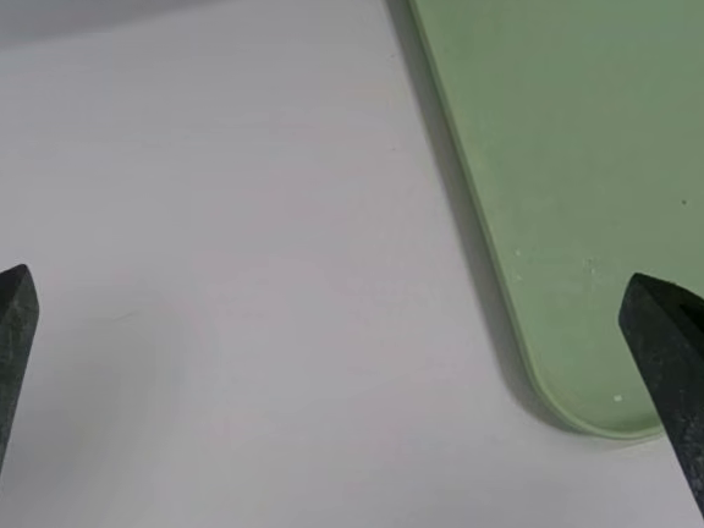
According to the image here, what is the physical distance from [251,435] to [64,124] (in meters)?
0.153

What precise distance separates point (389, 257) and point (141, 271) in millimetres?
101

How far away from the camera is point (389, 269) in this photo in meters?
0.324

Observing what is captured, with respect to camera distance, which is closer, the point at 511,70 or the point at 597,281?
the point at 597,281

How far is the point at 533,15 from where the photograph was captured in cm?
36.1

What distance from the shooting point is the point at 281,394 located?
0.998 ft

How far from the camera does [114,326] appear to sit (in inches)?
11.99

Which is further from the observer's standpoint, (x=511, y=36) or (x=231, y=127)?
(x=511, y=36)

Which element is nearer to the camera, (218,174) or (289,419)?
(289,419)

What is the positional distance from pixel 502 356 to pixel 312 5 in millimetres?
173

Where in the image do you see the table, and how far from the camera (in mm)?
(171,389), 300 mm

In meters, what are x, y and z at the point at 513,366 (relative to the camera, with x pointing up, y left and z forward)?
(-0.041, -0.063, 0.318)

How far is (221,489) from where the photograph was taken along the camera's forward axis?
291mm

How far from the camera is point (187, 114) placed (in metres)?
0.334

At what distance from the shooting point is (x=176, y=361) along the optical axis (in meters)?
0.303

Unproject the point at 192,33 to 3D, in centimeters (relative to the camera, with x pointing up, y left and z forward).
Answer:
(10.0, 7.0, 34.5)

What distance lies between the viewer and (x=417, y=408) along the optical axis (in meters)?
0.308

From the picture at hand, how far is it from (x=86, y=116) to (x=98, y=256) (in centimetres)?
6.2
